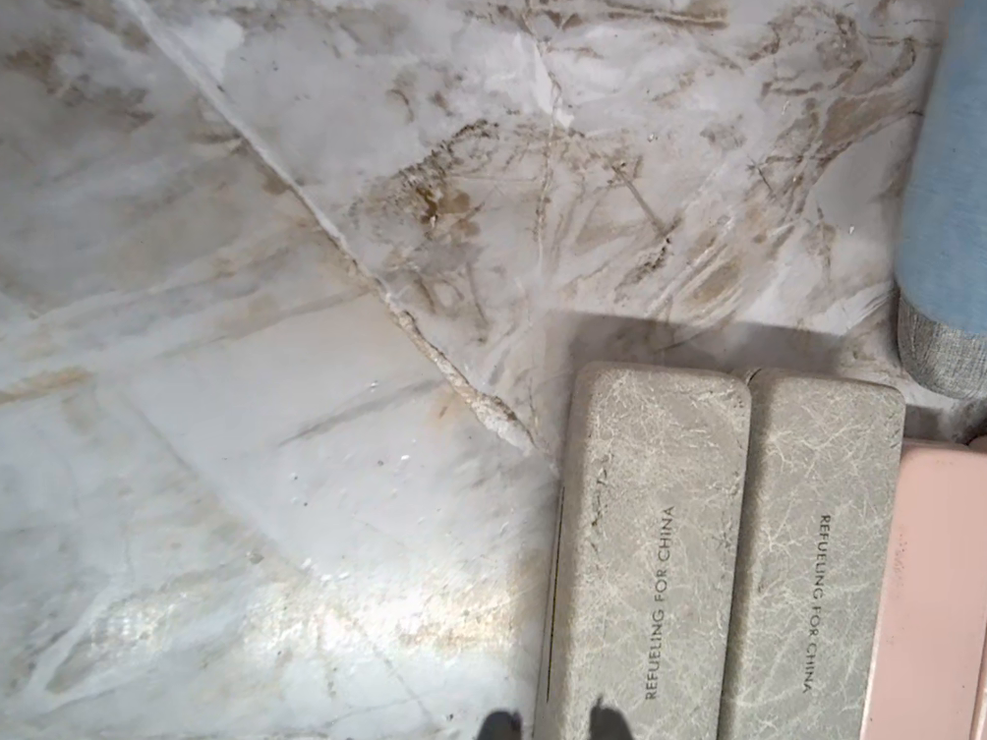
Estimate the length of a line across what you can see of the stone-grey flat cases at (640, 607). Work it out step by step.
Physical size ≈ 6.7 cm
Opposite edges: (553, 598), (729, 618)
Apparent size = sqrt((729 - 553)^2 + (618 - 598)^2) = 177 px
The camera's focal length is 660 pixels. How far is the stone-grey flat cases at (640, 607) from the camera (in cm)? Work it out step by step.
Distance = focal length * physical size / apparent size = 660 * 6.7 / 177 = 25.0 cm
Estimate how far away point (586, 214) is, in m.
0.25
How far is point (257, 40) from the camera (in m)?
0.21
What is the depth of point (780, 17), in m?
0.27
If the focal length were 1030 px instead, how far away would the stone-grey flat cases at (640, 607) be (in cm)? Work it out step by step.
Distance = focal length * physical size / apparent size = 1030 * 6.7 / 177 = 39.0 cm
